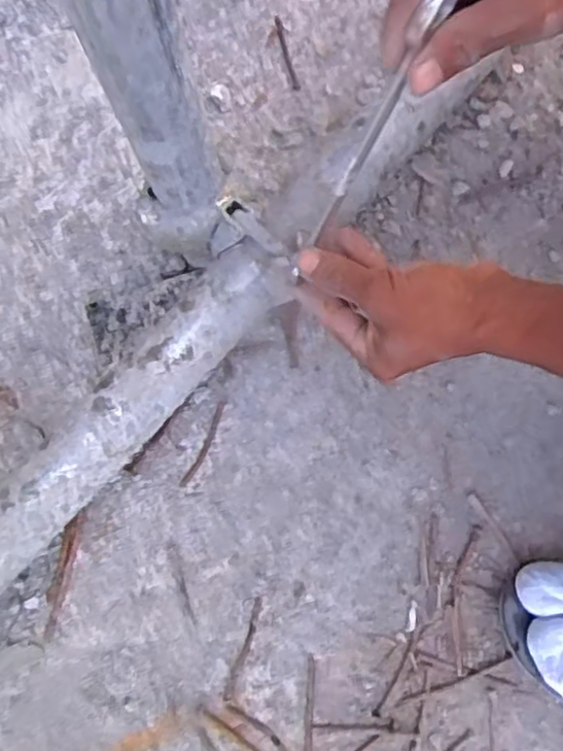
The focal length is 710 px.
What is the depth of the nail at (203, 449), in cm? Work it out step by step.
Opposite edges: (225, 399), (184, 487)
Actual size ≈ 7.4 cm
Size in pixels = √((225 - 184)² + (487 - 399)²) = 97 px
Distance = focal length · actual size / size in pixels = 710 · 7.4 / 97 = 54.2 cm
